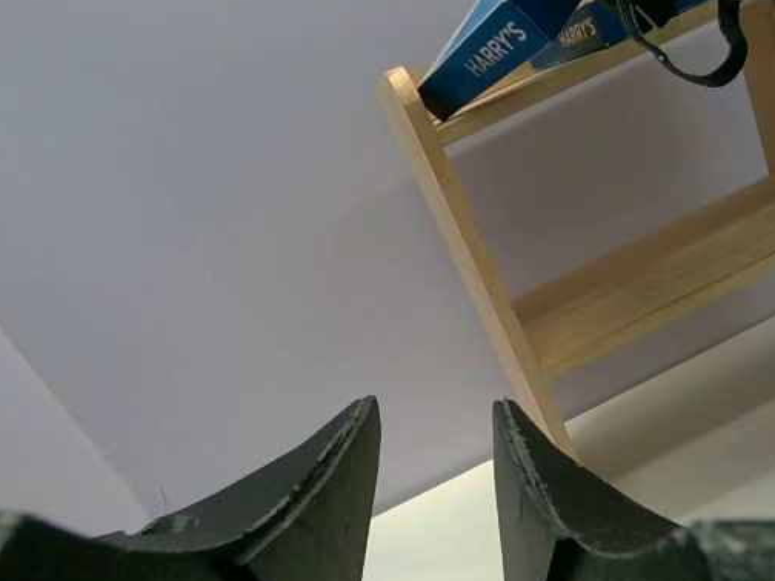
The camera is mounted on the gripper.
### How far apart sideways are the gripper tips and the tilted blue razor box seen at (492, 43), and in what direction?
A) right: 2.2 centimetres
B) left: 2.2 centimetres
A)

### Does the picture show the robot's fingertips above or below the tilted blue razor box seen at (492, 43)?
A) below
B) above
A)

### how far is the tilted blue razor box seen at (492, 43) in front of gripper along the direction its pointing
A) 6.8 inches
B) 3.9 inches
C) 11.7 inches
C)

